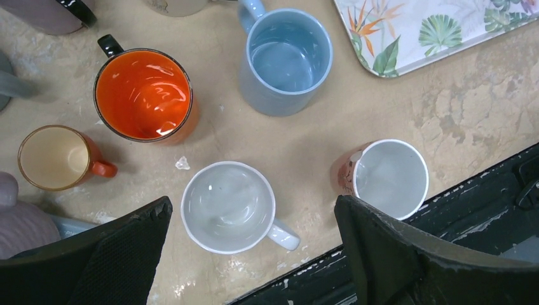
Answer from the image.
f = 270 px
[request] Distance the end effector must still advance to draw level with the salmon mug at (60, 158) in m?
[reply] About 0.108 m
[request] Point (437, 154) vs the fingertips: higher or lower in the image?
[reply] Higher
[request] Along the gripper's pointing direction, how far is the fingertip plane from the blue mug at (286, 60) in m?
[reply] About 0.248 m
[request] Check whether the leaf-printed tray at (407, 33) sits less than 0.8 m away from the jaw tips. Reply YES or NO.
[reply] YES
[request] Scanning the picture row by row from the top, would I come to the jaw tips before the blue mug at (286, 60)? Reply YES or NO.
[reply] NO
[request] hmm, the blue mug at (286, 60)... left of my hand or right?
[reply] Right
